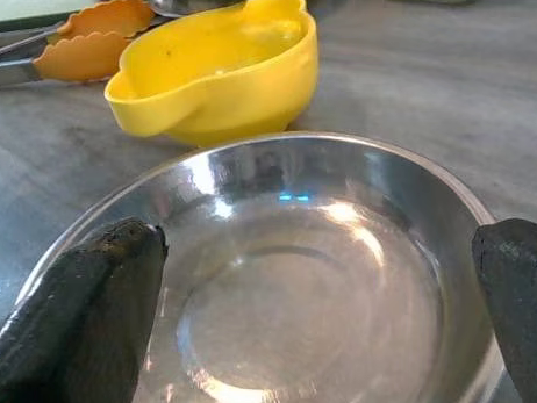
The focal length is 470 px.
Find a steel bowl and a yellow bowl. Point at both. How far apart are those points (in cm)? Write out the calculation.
Steel bowl: pixel (322, 361), depth: about 15.7 cm
Yellow bowl: pixel (210, 83), depth: about 21.5 cm
Difference in the image plane: about 12.0 cm
Depth difference = 21.5 - 15.7 = 5.8 cm
Straight-line distance = sqrt(difference in the image plane^2 + depth difference^2) = sqrt(12.0^2 + 5.8^2) = 13.3 cm
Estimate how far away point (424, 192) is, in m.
0.180
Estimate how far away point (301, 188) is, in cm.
20.7
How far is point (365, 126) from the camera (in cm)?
27.1
